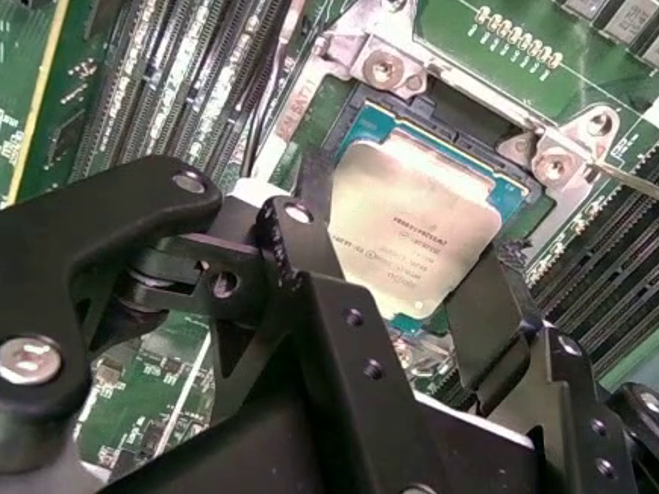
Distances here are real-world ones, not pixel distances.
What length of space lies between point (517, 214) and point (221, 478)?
0.356 ft

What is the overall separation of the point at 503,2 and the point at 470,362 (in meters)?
0.08

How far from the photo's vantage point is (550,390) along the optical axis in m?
0.10

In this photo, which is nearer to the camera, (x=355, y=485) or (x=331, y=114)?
(x=355, y=485)

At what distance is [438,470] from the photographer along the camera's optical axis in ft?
0.22

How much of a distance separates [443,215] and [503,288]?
0.074 ft

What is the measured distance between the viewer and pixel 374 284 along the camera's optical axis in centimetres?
15.5

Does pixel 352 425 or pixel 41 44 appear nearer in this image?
pixel 352 425

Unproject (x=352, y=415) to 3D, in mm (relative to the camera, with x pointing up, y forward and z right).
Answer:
(-19, 68, 3)

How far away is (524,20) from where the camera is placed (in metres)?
0.13

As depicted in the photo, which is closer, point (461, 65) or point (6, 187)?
point (461, 65)

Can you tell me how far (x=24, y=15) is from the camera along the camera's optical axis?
0.440 feet

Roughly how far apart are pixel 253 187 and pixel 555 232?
0.08m

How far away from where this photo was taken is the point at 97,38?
122 millimetres

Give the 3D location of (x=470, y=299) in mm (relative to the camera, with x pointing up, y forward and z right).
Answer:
(-13, 146, 35)

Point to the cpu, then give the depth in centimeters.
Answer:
(415, 221), 14.4 centimeters

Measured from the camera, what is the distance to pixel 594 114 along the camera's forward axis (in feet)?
0.44

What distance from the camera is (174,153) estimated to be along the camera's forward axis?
147mm
